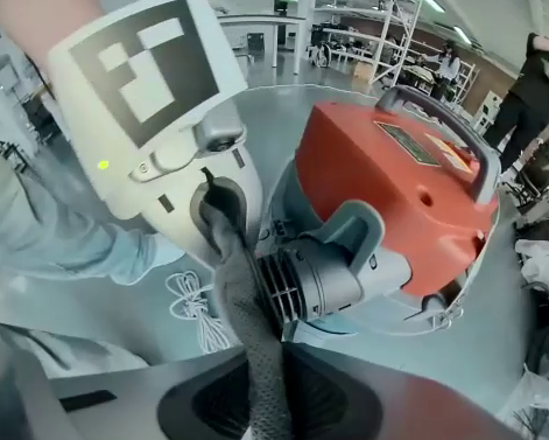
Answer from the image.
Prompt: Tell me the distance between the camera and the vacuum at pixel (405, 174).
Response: The camera is 90 mm from the vacuum at pixel (405, 174).

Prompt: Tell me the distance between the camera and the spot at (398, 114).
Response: The camera is 159 mm from the spot at (398, 114).

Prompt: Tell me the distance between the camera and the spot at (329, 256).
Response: The camera is 102 mm from the spot at (329, 256).

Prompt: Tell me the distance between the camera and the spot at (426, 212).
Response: The camera is 76 mm from the spot at (426, 212).

